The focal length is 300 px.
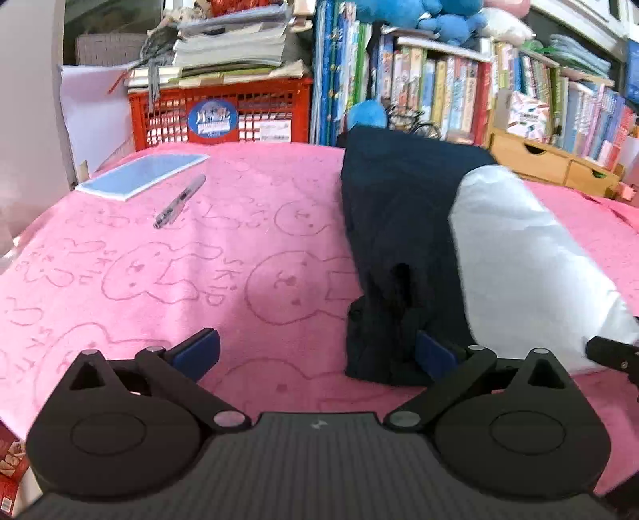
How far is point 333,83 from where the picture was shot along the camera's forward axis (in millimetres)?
462

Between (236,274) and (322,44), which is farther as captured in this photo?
(322,44)

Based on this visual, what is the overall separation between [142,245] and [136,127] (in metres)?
0.411

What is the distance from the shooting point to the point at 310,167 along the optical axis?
16.00 inches

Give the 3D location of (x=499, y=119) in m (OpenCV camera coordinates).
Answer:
(0.370, -0.290, 0.482)

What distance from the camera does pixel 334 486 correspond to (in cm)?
4.1

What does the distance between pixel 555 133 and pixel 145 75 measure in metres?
0.897

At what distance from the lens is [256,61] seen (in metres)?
0.370

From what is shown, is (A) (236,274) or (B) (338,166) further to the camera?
(B) (338,166)

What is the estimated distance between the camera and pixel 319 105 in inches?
18.93

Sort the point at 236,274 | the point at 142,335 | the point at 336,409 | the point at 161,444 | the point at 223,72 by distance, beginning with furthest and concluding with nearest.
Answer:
the point at 223,72 > the point at 236,274 > the point at 142,335 > the point at 336,409 > the point at 161,444

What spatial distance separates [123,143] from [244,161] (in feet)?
0.919

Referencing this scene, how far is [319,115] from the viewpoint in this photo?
0.491 m

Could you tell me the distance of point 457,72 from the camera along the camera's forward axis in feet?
1.500

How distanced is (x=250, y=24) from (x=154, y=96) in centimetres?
21.2

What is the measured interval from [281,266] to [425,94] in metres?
0.499

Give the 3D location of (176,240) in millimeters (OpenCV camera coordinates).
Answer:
(-125, -18, 241)

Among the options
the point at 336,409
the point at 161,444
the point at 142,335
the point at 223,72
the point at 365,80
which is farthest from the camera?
the point at 365,80

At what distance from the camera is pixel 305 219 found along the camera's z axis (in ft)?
0.915

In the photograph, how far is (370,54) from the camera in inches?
17.43

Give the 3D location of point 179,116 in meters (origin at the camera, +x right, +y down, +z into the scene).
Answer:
(-0.266, -0.274, 0.476)

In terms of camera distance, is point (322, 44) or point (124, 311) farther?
point (322, 44)

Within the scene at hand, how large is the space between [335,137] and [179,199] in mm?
325
